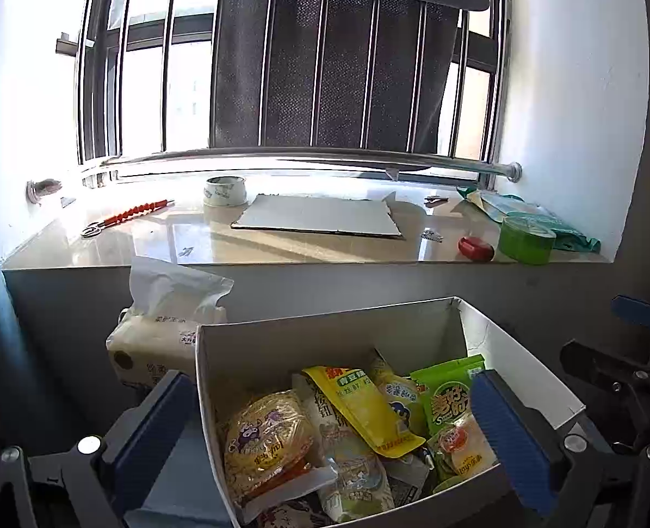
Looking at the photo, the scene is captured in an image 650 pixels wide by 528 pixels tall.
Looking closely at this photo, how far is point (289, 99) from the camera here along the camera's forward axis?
74.3 centimetres

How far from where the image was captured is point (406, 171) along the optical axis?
0.88 meters

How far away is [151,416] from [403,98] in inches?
34.28

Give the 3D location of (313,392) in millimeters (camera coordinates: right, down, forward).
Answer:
(-12, 122, 303)

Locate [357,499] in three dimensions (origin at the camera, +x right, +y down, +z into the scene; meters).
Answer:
(0.021, 0.161, 0.187)

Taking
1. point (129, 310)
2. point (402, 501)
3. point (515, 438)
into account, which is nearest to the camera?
point (515, 438)

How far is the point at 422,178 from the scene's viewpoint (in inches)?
37.93

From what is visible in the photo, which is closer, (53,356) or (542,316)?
(53,356)

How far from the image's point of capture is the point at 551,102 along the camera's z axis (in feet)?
2.22

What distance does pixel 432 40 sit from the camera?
2.289ft

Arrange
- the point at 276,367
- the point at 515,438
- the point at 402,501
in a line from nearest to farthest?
the point at 515,438 < the point at 402,501 < the point at 276,367

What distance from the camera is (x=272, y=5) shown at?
0.62 meters

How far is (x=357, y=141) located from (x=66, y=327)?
2.488 feet

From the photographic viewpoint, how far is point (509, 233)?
1.631 ft

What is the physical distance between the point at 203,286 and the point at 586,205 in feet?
2.70

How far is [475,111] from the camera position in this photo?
0.87 metres

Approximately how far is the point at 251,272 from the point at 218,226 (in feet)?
0.52

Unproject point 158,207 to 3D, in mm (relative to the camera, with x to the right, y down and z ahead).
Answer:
(-340, -116, 618)

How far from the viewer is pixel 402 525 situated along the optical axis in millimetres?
167

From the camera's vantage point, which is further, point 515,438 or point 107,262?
point 107,262

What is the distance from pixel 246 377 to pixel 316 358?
7.7 cm

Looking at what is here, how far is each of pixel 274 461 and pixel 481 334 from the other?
0.25 metres
